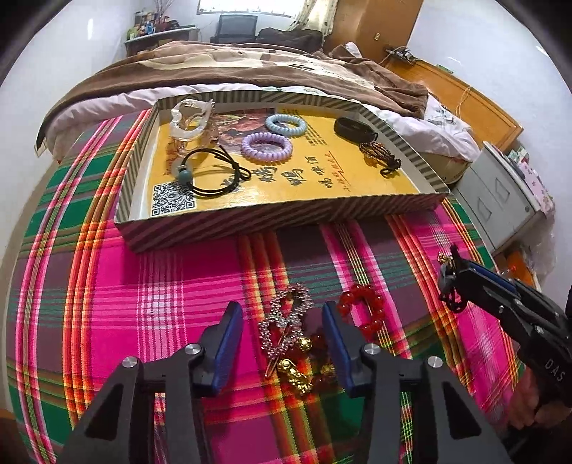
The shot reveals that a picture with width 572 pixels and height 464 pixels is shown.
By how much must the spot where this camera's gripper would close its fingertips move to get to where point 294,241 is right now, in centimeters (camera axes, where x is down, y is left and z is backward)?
(-4.1, -0.8, -3.3)

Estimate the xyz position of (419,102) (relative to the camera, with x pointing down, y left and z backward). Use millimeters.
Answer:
(-802, -737, -817)

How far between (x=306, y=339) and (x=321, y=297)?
33mm

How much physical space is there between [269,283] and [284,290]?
1.1cm

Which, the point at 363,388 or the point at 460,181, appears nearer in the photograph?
the point at 363,388

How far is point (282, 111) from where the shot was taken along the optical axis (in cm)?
28.5

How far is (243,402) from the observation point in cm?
9.8

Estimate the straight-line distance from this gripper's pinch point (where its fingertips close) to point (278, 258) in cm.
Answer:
3.6

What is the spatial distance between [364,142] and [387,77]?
139.1 cm

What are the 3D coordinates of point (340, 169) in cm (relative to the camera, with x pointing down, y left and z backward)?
(-8.8, -6.2, -22.1)

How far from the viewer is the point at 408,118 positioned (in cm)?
65.5

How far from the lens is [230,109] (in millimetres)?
262

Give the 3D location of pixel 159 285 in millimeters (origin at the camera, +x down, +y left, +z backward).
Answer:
(23, 80, -125)

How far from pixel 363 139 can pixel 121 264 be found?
0.311 metres

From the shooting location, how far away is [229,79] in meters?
0.483

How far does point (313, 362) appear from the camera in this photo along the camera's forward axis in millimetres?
118

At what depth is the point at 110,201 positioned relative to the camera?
0.495ft

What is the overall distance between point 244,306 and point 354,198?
106mm

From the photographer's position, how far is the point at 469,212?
2.465 feet

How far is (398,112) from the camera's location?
0.677 m

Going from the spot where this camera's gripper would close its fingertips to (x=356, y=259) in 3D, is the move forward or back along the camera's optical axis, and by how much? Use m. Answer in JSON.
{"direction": "forward", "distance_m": 0.034}

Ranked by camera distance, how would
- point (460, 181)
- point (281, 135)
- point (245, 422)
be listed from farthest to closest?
point (460, 181), point (281, 135), point (245, 422)

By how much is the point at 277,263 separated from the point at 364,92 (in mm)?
963

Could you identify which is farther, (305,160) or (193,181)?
(305,160)

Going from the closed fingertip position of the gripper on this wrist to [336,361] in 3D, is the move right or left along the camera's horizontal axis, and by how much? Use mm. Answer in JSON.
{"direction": "right", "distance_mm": 23}

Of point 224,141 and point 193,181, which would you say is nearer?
point 193,181

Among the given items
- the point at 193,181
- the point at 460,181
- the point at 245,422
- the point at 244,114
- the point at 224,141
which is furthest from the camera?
the point at 460,181
